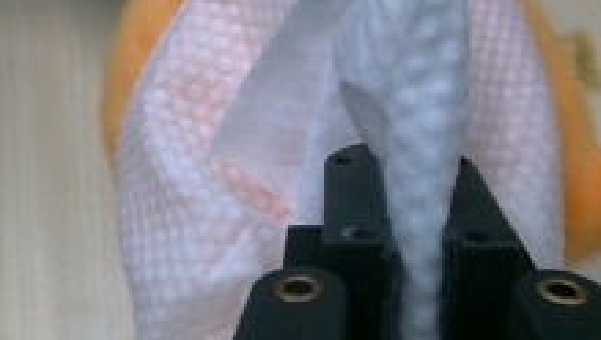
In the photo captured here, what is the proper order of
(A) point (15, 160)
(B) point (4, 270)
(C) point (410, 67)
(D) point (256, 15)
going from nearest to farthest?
(C) point (410, 67) < (D) point (256, 15) < (B) point (4, 270) < (A) point (15, 160)

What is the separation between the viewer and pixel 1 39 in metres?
0.290

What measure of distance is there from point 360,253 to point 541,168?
42 millimetres

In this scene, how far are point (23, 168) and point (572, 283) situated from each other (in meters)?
0.219

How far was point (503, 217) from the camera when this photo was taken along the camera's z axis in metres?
0.077

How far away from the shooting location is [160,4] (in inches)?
5.97

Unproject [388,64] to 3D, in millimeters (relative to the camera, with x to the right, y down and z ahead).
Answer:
(13, -16, 90)

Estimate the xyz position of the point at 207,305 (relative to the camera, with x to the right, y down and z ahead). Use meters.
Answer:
(-0.014, 0.021, 0.093)

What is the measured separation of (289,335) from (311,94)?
5.3cm

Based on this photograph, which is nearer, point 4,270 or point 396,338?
point 396,338

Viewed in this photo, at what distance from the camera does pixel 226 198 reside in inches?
3.81

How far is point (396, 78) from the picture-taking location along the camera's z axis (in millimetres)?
88

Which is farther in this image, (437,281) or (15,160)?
(15,160)

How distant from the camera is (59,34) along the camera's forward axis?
0.288 meters

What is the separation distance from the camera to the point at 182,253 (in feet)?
0.307

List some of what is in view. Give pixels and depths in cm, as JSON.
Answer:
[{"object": "dimpled white wipe", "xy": [207, 231], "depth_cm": 9.4}]

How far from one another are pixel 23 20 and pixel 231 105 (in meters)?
0.238

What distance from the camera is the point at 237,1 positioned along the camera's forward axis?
114 millimetres
